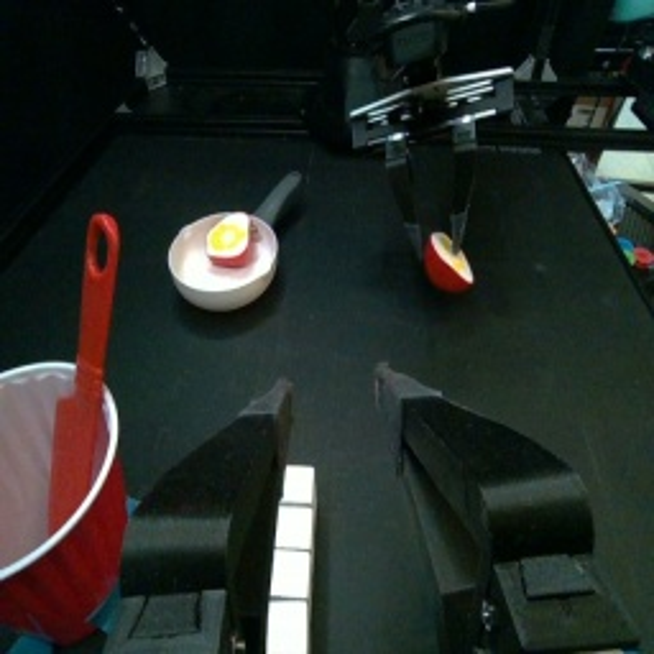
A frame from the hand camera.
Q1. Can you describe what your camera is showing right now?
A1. My open black gripper is over a dark work surface with toy kitchen items, a cup and some white blocks, while another robot arm is working across from me.

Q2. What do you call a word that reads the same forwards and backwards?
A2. A palindrome.

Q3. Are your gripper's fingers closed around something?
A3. No, they're open and empty.

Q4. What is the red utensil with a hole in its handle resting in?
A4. A red cup with a white rim.

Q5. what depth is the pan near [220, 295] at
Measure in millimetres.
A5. About 421 millimeters from the camera.

